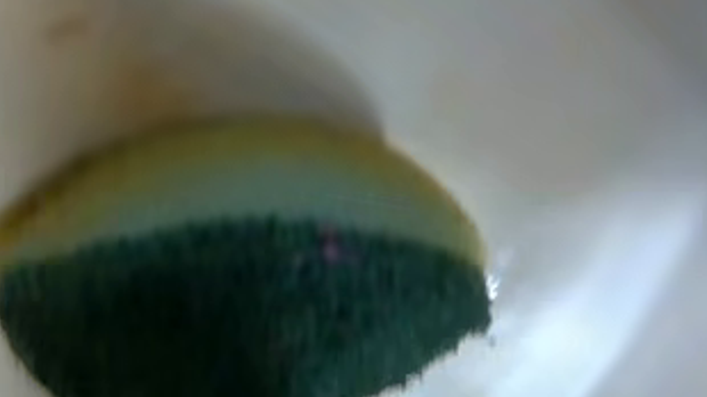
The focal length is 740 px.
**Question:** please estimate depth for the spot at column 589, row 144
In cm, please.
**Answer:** 11.7 cm.

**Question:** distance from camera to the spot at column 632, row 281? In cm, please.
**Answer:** 13.3 cm.

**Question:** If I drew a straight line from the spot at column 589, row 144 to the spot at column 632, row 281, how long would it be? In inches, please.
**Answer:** 1.2 in.

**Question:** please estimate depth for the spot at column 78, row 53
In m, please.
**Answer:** 0.077 m.

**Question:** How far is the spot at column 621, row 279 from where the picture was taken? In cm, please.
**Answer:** 13.1 cm.

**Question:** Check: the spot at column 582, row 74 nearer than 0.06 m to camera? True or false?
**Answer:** False.

